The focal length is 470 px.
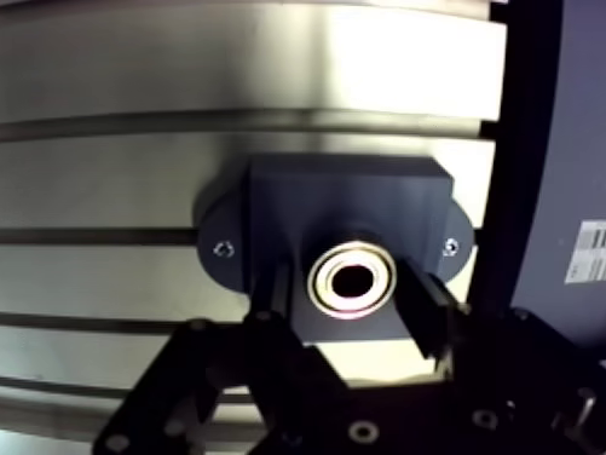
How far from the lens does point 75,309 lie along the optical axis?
0.669 feet

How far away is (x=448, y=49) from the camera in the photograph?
0.543 ft

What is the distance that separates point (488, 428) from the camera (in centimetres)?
8.0

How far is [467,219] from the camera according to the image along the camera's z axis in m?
0.191

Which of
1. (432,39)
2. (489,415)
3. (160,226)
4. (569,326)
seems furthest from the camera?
(569,326)

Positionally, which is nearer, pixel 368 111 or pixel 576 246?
pixel 368 111

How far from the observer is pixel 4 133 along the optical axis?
16.7 centimetres

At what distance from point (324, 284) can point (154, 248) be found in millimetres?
77

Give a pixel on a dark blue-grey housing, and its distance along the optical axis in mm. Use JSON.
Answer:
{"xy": [348, 211], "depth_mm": 167}

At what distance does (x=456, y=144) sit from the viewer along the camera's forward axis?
0.604 ft

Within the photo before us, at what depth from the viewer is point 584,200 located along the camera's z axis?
19.4 cm

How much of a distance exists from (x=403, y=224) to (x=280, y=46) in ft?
0.262

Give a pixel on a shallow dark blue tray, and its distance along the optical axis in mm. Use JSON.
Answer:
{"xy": [590, 147], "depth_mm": 182}

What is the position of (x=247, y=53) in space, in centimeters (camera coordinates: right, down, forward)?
(-2.0, -6.4, 16.1)

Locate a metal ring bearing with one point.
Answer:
(351, 281)

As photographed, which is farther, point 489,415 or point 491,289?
point 491,289

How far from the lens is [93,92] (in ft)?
0.529

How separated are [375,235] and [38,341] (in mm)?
181

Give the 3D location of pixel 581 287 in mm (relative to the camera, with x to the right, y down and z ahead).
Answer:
(151, 32, 217)

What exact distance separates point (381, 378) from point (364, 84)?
0.504 ft
